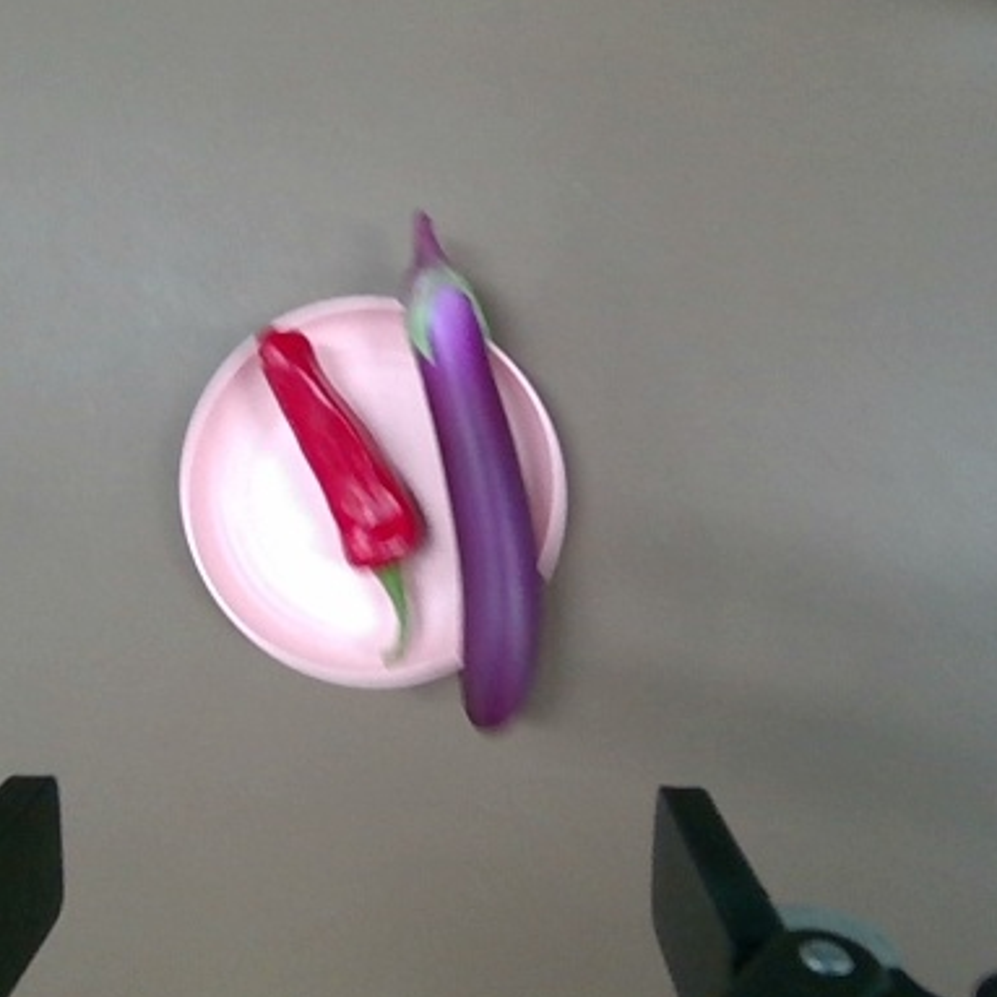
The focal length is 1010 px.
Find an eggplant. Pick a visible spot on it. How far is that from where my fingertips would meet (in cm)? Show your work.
Where the fingertips would meet: at (358, 843), depth ≈ 16.4 cm
Eggplant: at (480, 480), depth ≈ 48.0 cm
Ahead = object depth - fingertip depth = 48.0 - 16.4 = 31.6 cm
Right of the fingertips ≈ 3.8 cm
Down from the fingertips ≈ -5.3 cm
Distance = √(ahead² + right² + down²) = √(31.6² + 3.8² + (-5.3)²) = 32.3 cm
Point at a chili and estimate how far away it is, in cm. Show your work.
Position in the image: (334, 454)
Edges: (292, 332), (408, 594)
Size in the image = √((408 - 292)² + (594 - 332)²) = 287 px
True size ≈ 14.7 cm
Distance = focal length × true size / size in the image = 1010 × 14.7 / 287 = 51.7 cm
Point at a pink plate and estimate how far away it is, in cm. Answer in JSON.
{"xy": [272, 568], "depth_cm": 54.7}
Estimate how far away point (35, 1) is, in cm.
55.4
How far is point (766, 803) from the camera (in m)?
0.54
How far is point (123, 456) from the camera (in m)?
0.56
